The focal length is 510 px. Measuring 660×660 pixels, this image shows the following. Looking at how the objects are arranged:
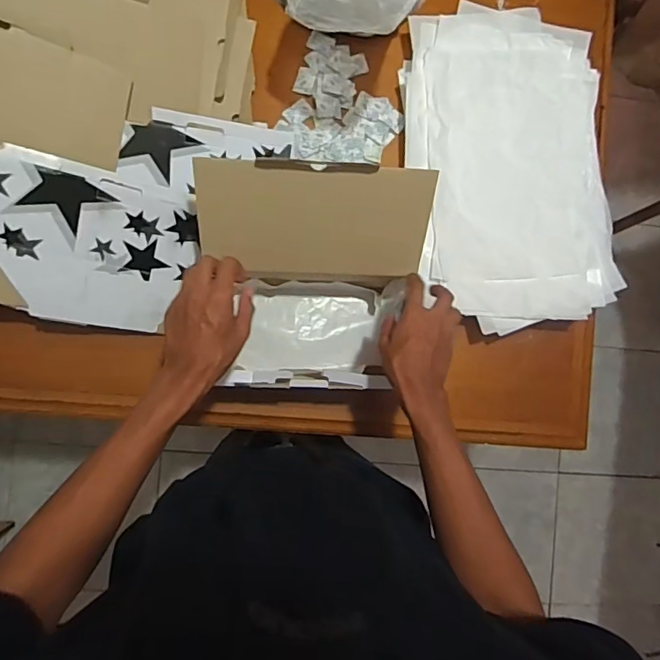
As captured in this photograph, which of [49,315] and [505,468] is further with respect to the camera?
[505,468]

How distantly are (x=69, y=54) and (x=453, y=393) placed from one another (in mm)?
682

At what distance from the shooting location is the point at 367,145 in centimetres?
75.6

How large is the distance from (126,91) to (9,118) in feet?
0.445

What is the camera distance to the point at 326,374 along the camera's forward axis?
65.4 centimetres

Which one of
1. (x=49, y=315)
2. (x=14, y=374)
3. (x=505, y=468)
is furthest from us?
(x=505, y=468)

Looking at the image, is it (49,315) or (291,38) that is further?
(291,38)

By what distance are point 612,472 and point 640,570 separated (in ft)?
1.061

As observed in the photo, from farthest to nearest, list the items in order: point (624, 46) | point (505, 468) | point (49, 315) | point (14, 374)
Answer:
point (505, 468)
point (624, 46)
point (14, 374)
point (49, 315)

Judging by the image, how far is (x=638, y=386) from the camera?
1.641 meters

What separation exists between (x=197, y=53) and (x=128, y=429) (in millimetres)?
499

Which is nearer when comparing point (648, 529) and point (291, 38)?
point (291, 38)

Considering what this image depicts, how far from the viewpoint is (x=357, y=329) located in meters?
0.760

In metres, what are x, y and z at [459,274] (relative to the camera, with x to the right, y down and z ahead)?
(0.187, -0.080, 0.735)

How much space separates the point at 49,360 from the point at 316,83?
557 mm

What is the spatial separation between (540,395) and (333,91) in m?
0.552

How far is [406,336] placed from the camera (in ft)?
1.858

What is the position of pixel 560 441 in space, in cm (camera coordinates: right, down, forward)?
(35.1, 17.0, 77.4)

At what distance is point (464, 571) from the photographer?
47.5 centimetres

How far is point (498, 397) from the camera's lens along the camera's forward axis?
78.9 cm

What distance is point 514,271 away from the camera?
74.8cm

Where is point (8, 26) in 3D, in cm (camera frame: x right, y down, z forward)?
(-35.4, -33.4, 56.0)

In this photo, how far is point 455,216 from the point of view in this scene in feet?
2.444
